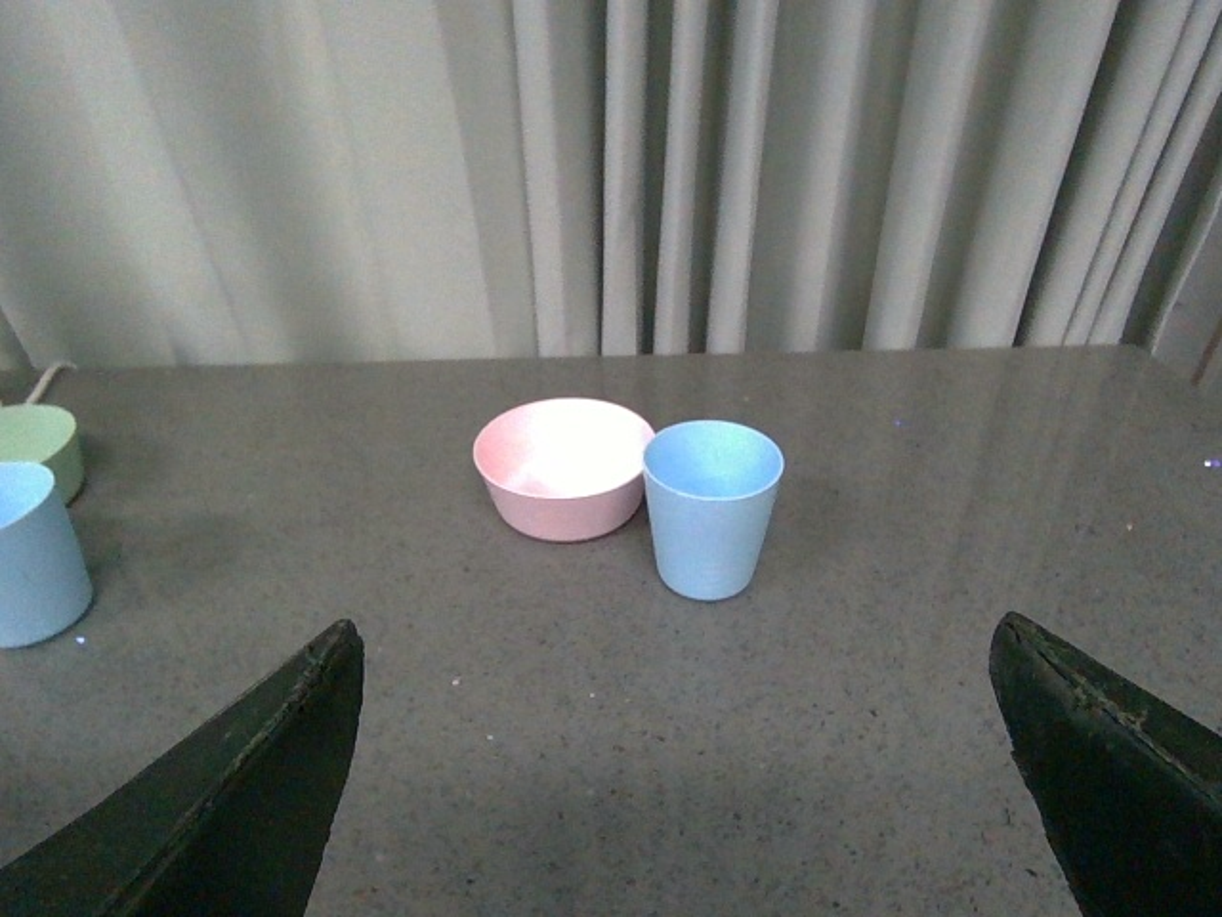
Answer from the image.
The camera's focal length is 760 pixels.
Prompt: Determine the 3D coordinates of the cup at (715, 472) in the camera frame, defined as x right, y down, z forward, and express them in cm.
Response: 6.2, 0.3, 45.7

